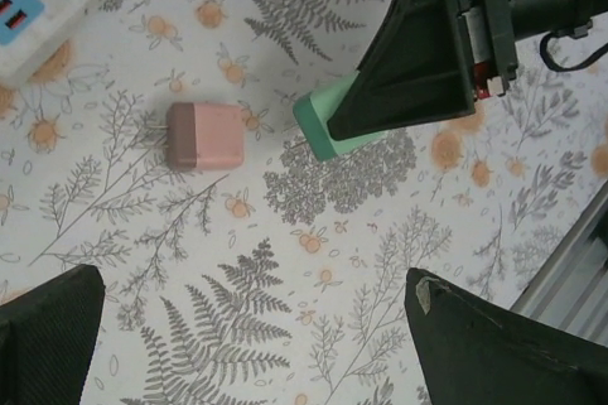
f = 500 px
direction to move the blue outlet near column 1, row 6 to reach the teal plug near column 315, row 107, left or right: right
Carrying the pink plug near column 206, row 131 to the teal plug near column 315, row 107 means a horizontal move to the right in the frame.
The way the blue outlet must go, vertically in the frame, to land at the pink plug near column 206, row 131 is down.
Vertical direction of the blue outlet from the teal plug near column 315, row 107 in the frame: up
